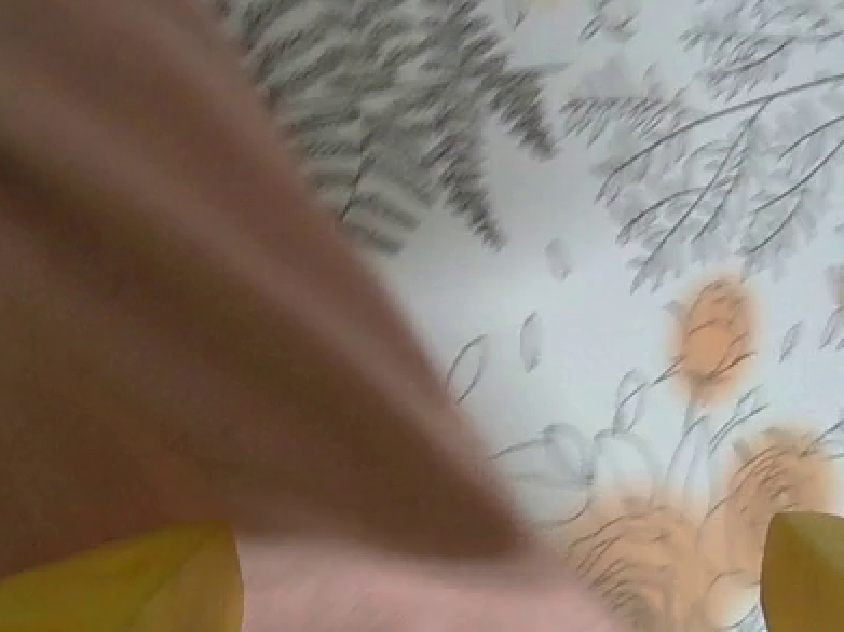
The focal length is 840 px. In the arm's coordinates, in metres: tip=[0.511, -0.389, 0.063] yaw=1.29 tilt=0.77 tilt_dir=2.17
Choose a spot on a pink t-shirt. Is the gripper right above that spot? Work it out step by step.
Pink t-shirt: pixel (50, 266)
Where the gripper would land: (390, 507)
Error right in the picture ≈ -0.044 m
Error up in the picture ≈ 0.034 m
Picture right, in the arm's axes = (cos(yaw), sin(yaw)) = (cos(1.29), sin(1.29)) = (0.277, 0.961)
Picture up, in the arm's axes = (-sin(yaw), cos(yaw)) = (-0.961, 0.277)
Move = error right × picture right + error up × picture up = -0.044 × (0.277, 0.961) + 0.034 × (-0.961, 0.277) = (-0.045, -0.033) m
Target = tip + move = (0.511, -0.389) + (-0.045, -0.033) = (0.466, -0.422) m
Distance to move = √((-0.045)² + (-0.033)²) = 0.056 m
Lined up (within 0.02 m)? 0.056 ≥ 0.02, so no
